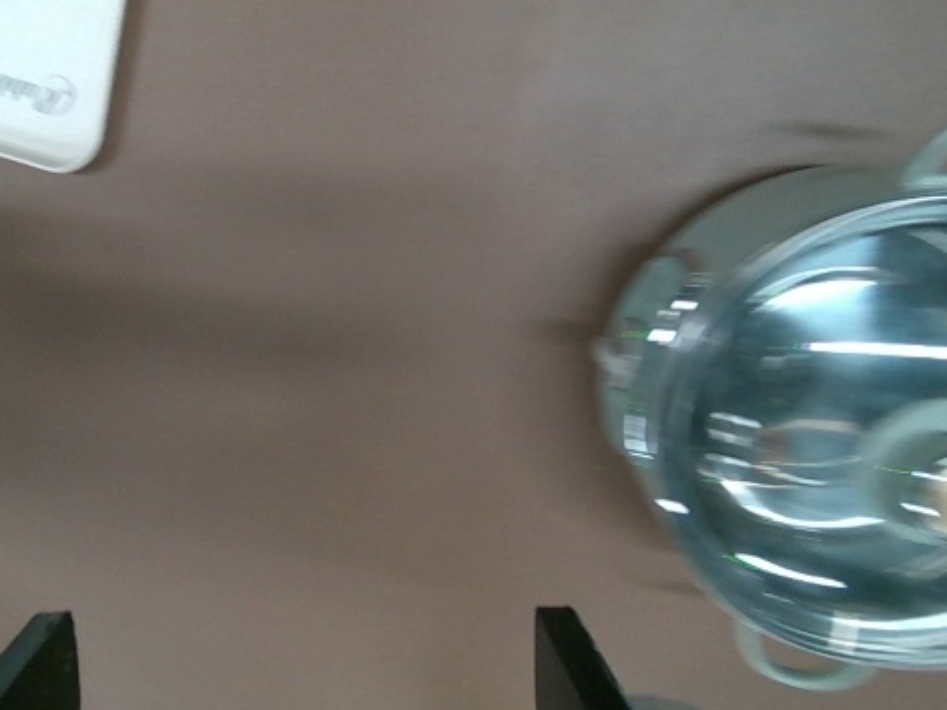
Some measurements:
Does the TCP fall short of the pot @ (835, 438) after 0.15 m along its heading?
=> Yes
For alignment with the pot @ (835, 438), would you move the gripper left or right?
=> Right
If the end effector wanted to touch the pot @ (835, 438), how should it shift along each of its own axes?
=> Right 0.285 m, down 0.028 m, forward 0.271 m
